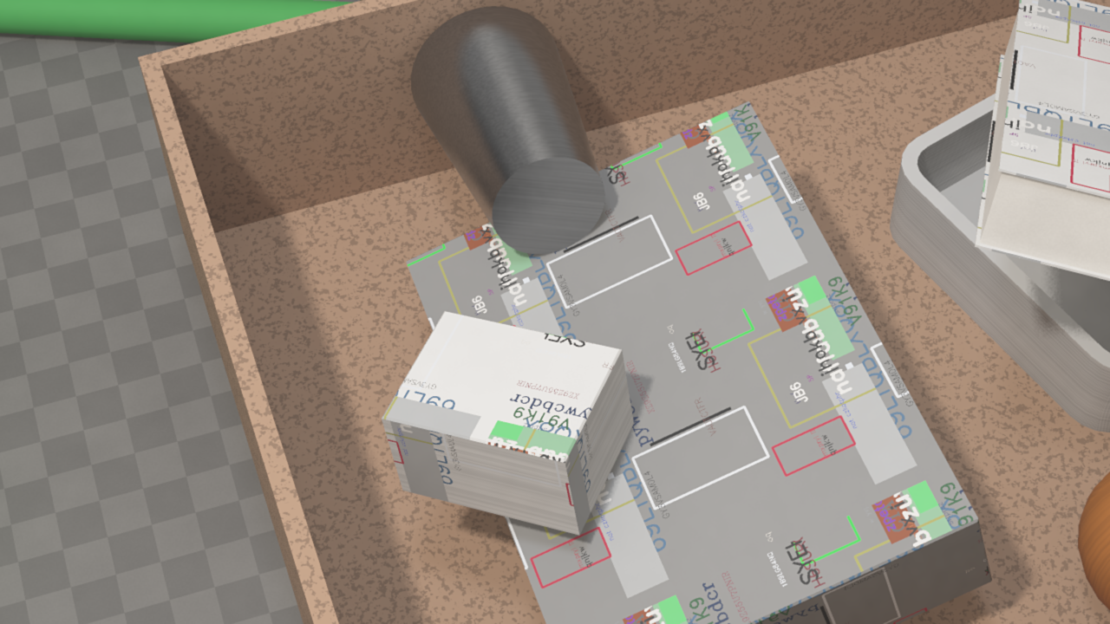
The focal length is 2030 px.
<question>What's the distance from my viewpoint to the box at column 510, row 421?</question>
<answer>The image puts the box at column 510, row 421 at a depth of 75.7 cm.</answer>
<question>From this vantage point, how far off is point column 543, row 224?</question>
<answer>From the lens, point column 543, row 224 is about 84.9 cm away.</answer>
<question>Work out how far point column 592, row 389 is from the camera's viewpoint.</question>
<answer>The depth of point column 592, row 389 is 76.3 cm.</answer>
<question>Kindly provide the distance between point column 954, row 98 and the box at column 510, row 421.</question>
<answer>Measured in 3D, the distance from point column 954, row 98 to the box at column 510, row 421 is 36.1 cm.</answer>
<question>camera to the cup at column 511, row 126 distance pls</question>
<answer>The estimated depth of the cup at column 511, row 126 from the camera is 84.5 cm.</answer>
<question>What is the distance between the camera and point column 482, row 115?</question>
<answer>From where the picture was taken, point column 482, row 115 is about 85.7 cm away.</answer>
